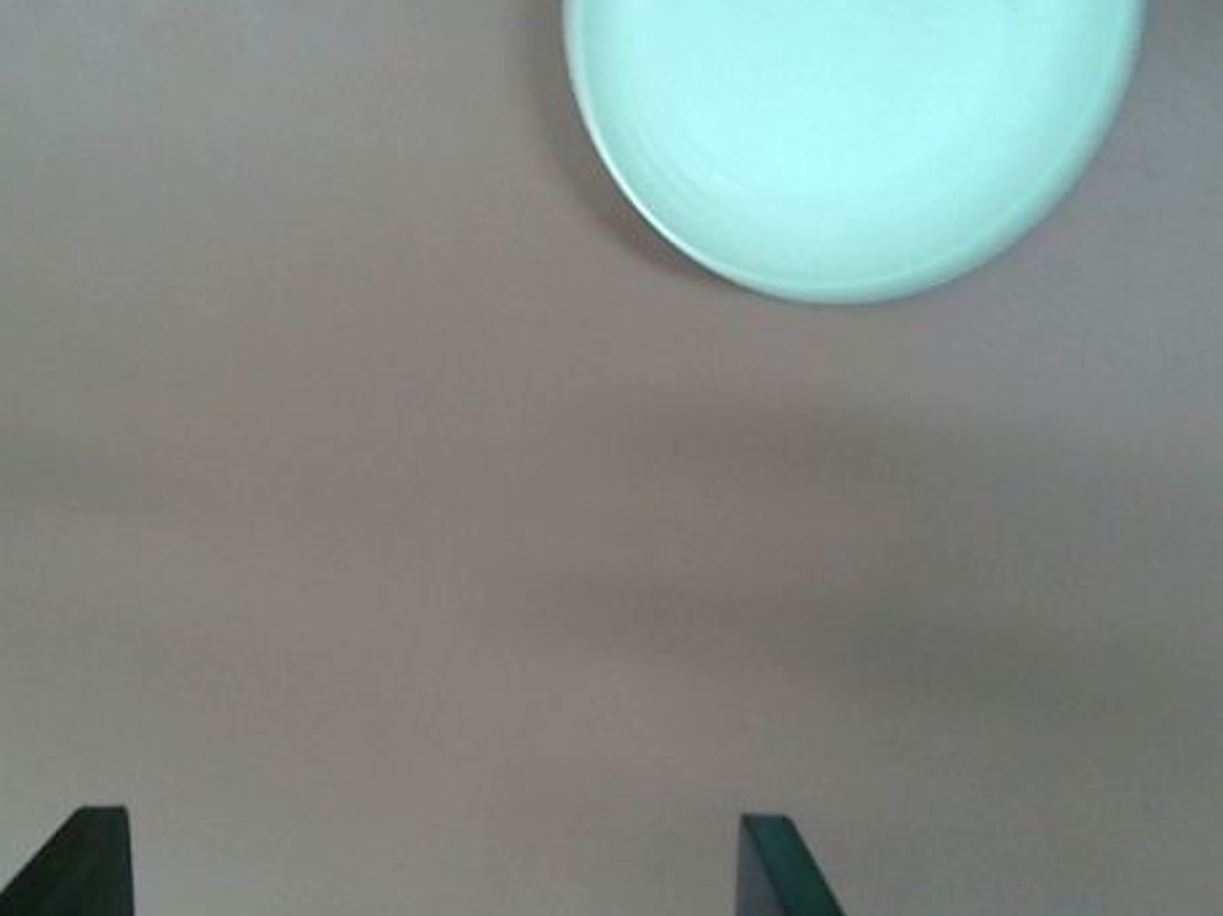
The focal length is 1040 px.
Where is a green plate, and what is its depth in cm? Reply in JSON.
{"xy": [853, 44], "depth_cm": 43.3}
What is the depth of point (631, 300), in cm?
46.7
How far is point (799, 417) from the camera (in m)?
0.480
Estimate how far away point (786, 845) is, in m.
0.134
